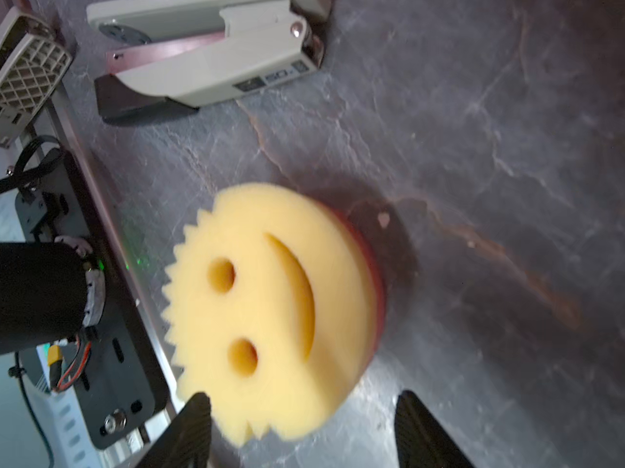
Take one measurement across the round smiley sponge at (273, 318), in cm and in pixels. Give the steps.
Real size ≈ 9.5 cm
Edges: (184, 241), (352, 387)
Size in pixels = √((352 − 184)² + (387 − 241)²) = 223 px
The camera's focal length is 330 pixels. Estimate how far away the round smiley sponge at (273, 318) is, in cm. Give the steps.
Depth = focal length × real size / size in pixels = 330 × 9.5 / 223 = 14.1 cm
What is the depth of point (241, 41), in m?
0.160
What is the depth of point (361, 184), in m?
0.160
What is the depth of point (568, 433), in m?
0.124
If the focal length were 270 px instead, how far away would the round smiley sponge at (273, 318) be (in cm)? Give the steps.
Depth = focal length × real size / size in pixels = 270 × 9.5 / 223 = 11.5 cm
